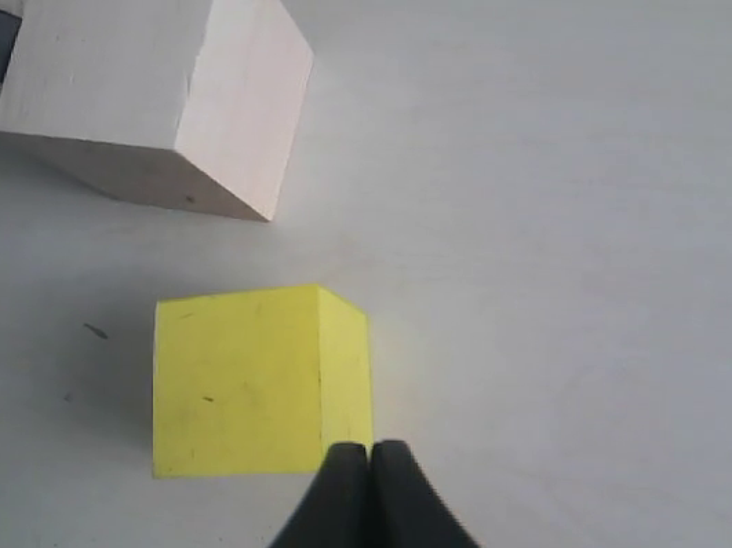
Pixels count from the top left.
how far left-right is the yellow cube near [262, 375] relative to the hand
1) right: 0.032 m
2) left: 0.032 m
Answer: 2
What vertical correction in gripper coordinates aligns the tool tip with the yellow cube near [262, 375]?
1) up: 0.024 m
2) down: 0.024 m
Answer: 2
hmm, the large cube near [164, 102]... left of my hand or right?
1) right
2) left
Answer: 2
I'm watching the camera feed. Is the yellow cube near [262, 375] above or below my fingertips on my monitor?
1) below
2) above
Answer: 2
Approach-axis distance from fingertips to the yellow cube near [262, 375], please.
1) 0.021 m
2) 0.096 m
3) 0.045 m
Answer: 2
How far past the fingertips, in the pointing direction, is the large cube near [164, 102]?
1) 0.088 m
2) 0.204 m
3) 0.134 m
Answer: 3
